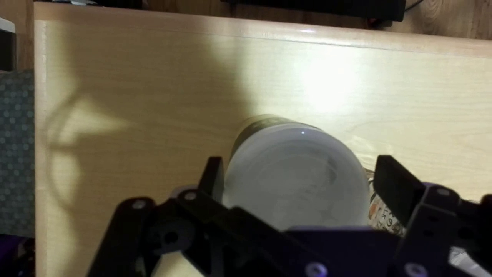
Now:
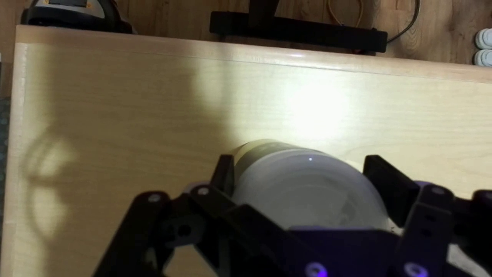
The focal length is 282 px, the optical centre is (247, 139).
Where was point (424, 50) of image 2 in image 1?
[444, 19]
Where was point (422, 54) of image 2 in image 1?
[441, 23]
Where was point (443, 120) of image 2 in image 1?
[451, 97]
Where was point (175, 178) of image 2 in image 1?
[189, 150]
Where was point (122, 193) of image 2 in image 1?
[140, 164]
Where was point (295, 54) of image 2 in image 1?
[305, 29]
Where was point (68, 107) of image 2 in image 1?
[87, 83]
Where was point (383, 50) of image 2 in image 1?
[400, 19]
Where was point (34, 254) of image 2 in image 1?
[64, 217]
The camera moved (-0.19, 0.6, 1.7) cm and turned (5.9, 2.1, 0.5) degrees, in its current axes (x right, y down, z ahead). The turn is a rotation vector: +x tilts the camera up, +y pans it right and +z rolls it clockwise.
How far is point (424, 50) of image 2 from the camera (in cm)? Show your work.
Same point in image 1: (444, 19)
Lens distortion: small
Corrected for the turn = (444, 19) rotated by (-5.9, -2.1, -0.5) degrees = (421, 53)
Parallax in x = 421 - 424 = -3 px, too small to triangulate
Estimated depth ≈ 118.5 cm
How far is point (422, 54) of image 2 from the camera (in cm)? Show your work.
Same point in image 1: (441, 23)
Lens distortion: small
Corrected for the turn = (441, 23) rotated by (-5.9, -2.1, -0.5) degrees = (419, 56)
Parallax in x = 419 - 422 = -3 px, too small to triangulate
Estimated depth ≈ 118.4 cm
